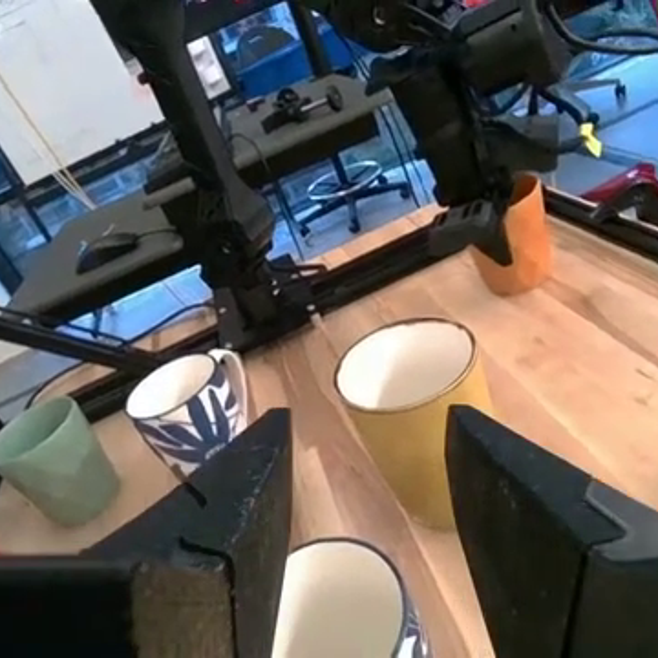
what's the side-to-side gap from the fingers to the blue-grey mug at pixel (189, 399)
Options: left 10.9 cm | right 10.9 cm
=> left 10.9 cm
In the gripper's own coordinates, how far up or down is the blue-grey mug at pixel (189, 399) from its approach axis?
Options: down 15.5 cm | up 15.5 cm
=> down 15.5 cm
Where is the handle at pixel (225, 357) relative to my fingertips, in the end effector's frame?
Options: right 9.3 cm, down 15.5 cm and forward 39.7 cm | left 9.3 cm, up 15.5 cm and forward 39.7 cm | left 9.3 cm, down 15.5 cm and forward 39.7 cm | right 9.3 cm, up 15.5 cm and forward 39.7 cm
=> left 9.3 cm, down 15.5 cm and forward 39.7 cm
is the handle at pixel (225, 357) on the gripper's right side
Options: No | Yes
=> No
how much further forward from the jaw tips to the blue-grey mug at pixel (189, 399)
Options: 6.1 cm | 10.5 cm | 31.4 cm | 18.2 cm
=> 31.4 cm
